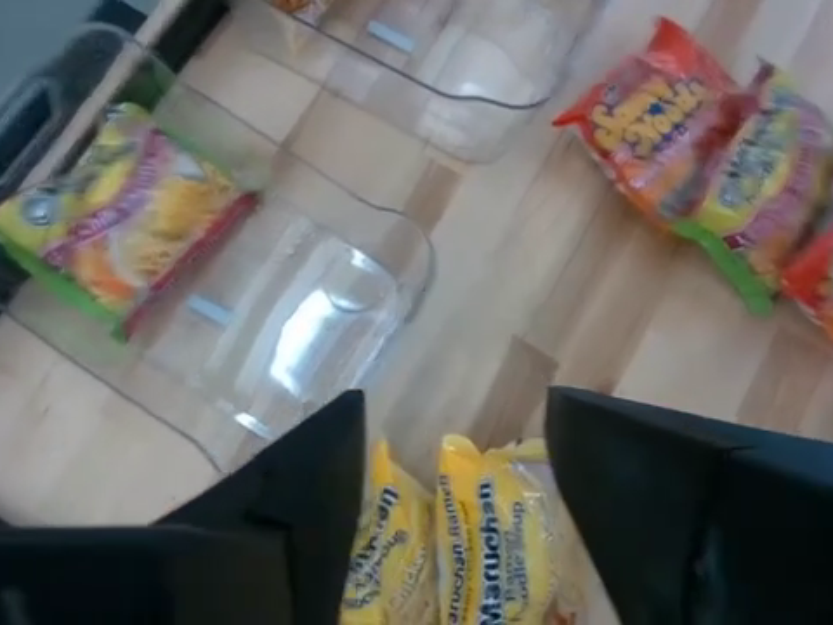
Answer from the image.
What's the distance to the orange packet at (653, 120) from the camera position?
Answer: 15.9 inches.
What's the distance to the yellow Creamy Chicken packet at (498, 530) from the camera position?
Answer: 12.7 inches.
Planning a pinch grasp: is the orange packet at (653, 120) narrower than the 2 inches finger gap? Return a boolean.
Answer: False
